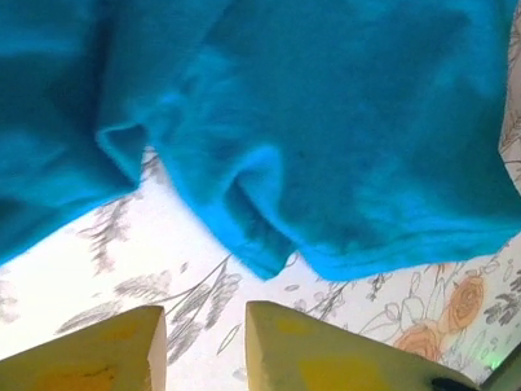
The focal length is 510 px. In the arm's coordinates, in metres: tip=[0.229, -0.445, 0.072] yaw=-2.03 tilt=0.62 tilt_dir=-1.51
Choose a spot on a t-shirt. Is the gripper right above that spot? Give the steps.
T-shirt: pixel (244, 220)
Spot straight below the gripper: (107, 248)
Offset right in the image ~ 0.035 m
Offset up in the image ~ 0.005 m
Image right, in the arm's axes = (cos(yaw), sin(yaw)) = (cos(-2.03), sin(-2.03)) = (-0.443, -0.896)
Image up, in the arm's axes = (-sin(yaw), cos(yaw)) = (0.896, -0.443)
Move = offset right * image right + offset up * image up = 0.035 * (-0.443, -0.896) + 0.005 * (0.896, -0.443) = (-0.011, -0.034) m
Goal = tip + move = (0.229, -0.445) + (-0.011, -0.034) = (0.218, -0.479) m
Length of the move = sqrt((-0.011)**2 + (-0.034)**2) = 0.036 m
Lined up (within 0.02 m)? 0.036 >= 0.02, so no
